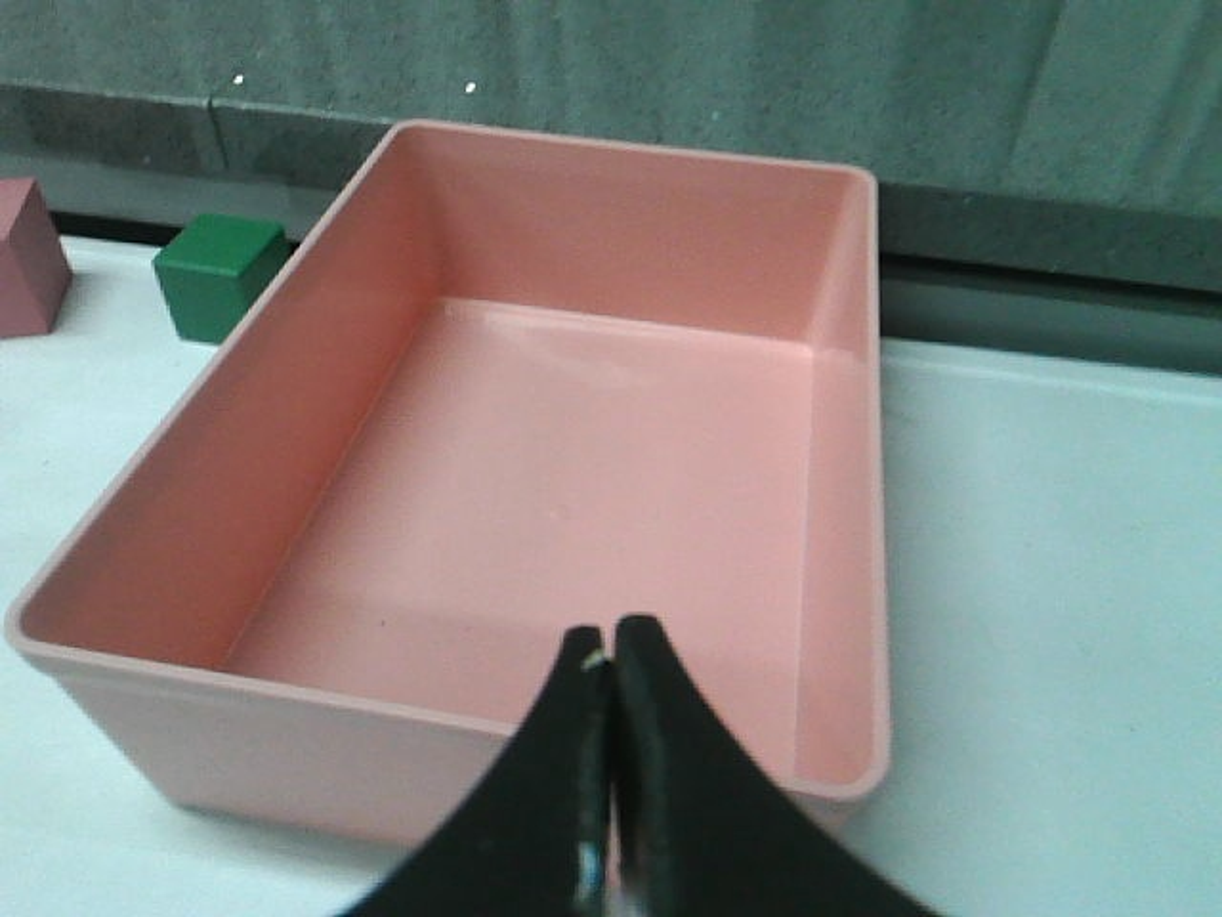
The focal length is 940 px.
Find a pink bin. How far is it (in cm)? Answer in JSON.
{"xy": [554, 386], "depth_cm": 48.6}
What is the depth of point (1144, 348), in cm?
51.7
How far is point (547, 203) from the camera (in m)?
0.49
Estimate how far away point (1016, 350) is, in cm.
53.1
